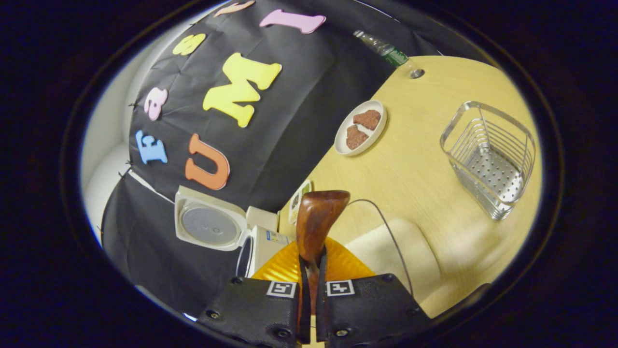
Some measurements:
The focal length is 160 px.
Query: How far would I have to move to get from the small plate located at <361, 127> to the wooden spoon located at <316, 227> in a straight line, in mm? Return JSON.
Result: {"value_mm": 420}
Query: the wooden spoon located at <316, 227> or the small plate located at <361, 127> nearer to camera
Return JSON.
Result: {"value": "wooden spoon"}
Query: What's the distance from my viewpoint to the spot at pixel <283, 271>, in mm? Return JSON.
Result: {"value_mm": 84}
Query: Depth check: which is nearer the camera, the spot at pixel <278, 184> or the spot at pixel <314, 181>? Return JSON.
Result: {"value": "spot at pixel <314, 181>"}
